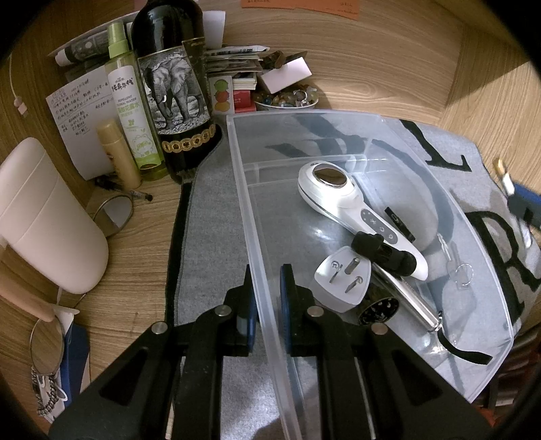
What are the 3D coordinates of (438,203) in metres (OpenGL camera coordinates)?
(0.142, 0.013, -0.134)

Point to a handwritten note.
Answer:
(78, 112)

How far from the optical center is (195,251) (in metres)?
0.173

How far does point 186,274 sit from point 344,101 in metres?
0.417

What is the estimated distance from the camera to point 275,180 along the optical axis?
0.216 metres

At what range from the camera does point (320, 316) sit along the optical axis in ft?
0.241

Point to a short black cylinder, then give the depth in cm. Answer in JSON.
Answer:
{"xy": [382, 250], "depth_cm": 12.9}

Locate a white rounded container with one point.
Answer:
[47,217]

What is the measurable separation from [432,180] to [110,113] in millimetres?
338

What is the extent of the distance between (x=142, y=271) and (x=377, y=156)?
276 millimetres

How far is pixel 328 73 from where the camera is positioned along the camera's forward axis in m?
0.312

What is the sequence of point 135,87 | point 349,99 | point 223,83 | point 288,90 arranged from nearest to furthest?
point 135,87 < point 223,83 < point 288,90 < point 349,99

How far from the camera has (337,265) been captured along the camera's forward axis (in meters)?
0.131

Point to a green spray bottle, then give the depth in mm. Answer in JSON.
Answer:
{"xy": [132, 102], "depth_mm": 158}

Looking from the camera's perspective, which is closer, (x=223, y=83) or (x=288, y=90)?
(x=223, y=83)

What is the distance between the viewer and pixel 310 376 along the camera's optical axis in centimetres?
11.2

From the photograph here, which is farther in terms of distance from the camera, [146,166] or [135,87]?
[146,166]

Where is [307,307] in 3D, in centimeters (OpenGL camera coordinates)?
(1.5, -3.8, -8.3)

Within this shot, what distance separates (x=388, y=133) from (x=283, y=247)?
0.158m

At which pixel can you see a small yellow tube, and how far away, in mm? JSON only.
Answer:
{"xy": [118, 152], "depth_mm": 190}

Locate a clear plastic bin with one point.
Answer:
(338,135)

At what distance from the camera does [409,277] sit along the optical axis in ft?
0.502

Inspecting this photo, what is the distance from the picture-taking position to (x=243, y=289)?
0.090m
